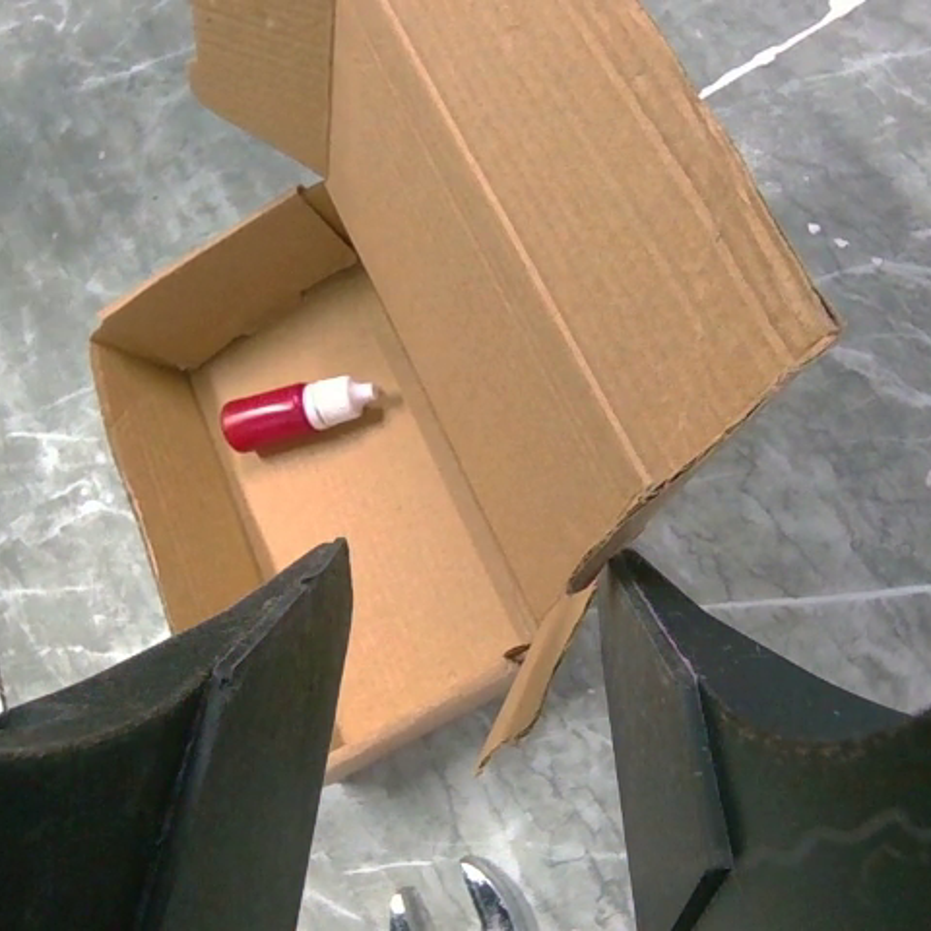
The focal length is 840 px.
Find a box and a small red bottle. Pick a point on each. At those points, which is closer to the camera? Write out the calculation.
Box: at (536, 270), depth ≈ 16.8 cm
Small red bottle: at (266, 417), depth ≈ 30.9 cm
Compare the depths: 16.8 < 30.9
Answer: box
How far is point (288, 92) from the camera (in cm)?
26.2
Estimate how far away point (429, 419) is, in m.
0.310
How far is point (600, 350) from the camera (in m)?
0.154
